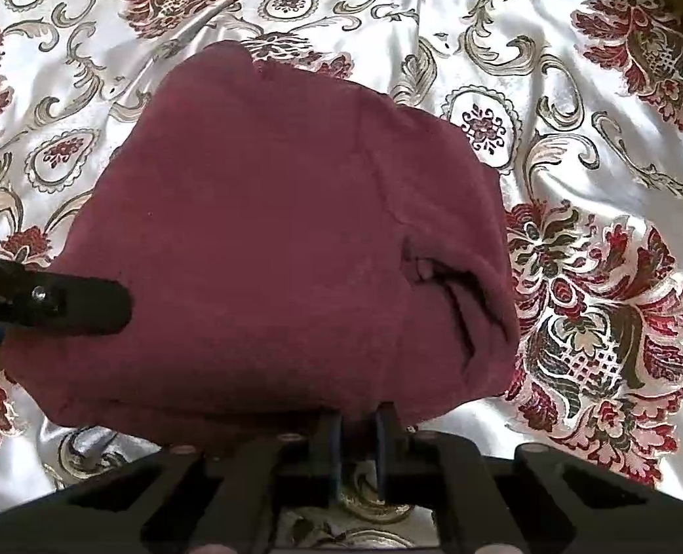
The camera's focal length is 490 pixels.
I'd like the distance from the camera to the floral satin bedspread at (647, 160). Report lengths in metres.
around 0.306 metres

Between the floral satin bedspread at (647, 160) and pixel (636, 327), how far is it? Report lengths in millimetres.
around 162 millimetres

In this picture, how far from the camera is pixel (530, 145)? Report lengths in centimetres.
around 31.7 centimetres

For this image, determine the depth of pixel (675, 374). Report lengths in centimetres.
around 19.4 centimetres

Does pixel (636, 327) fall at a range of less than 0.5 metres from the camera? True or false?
true

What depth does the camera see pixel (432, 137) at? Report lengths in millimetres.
around 285 millimetres

